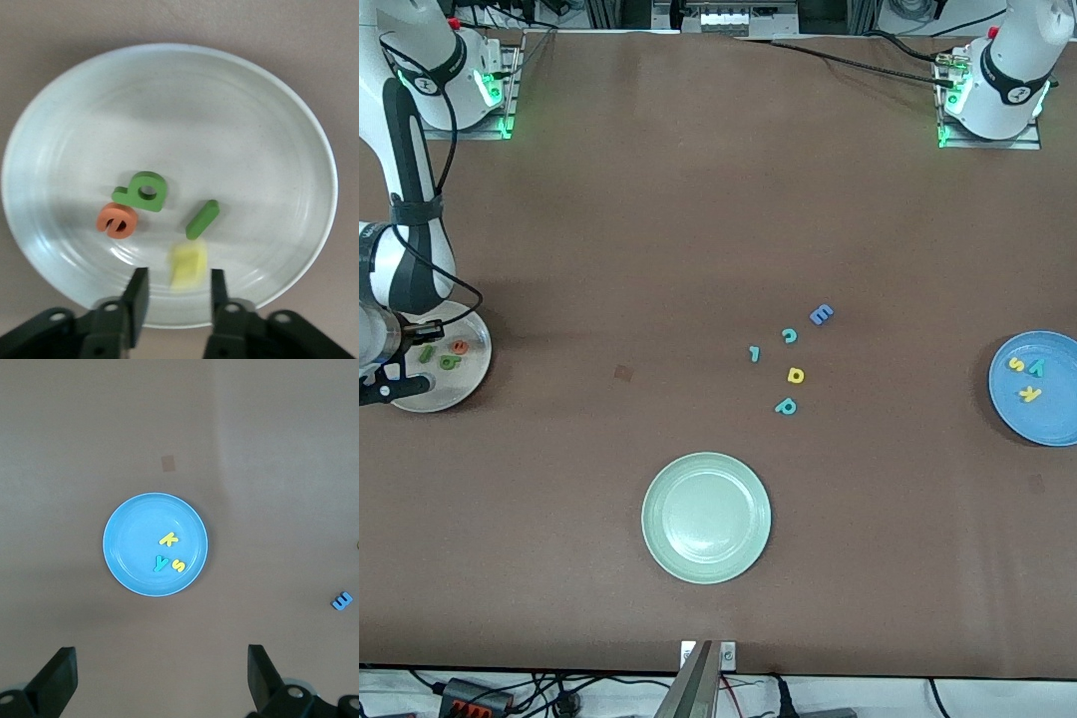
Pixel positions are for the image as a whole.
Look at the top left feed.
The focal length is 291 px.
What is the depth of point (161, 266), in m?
0.222
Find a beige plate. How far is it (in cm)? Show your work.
Position in the image: (205, 113)
Endpoints: (9, 136), (329, 233)
Size in the image = √((329 - 9)² + (233 - 136)²) = 334 px
Real size ≈ 19.4 cm
Distance = focal length · real size / size in the image = 291 · 19.4 / 334 = 16.9 cm
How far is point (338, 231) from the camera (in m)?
0.218
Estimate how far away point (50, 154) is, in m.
0.169
